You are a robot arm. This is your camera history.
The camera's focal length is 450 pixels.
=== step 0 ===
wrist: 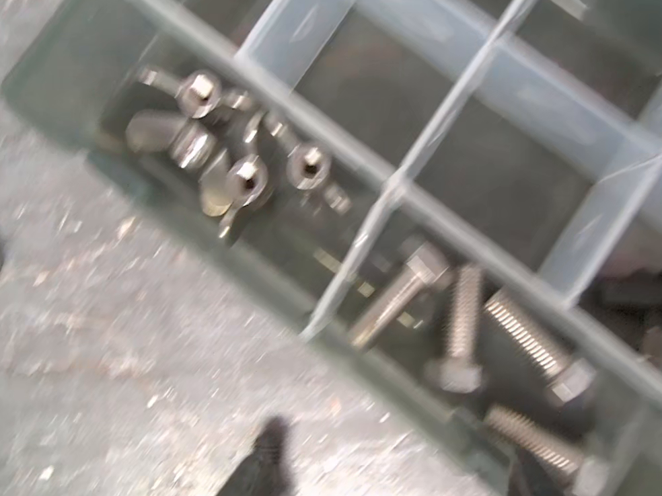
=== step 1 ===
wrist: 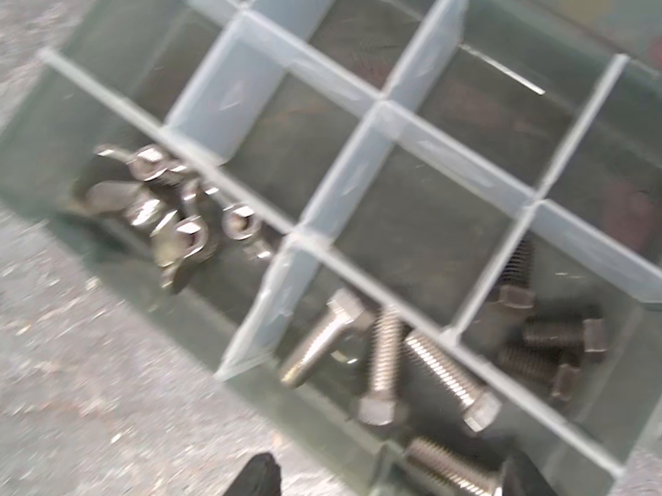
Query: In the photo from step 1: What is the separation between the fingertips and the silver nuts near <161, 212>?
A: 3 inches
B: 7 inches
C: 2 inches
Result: B
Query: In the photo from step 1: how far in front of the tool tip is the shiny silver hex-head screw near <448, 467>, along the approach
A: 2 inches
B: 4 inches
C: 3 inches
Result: C
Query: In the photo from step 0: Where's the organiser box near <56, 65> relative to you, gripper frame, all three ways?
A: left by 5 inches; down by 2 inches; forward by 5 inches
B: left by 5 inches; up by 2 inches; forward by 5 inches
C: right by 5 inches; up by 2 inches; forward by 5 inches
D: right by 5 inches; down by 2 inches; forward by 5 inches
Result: B
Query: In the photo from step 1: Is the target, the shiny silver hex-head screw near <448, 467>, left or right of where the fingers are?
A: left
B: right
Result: B
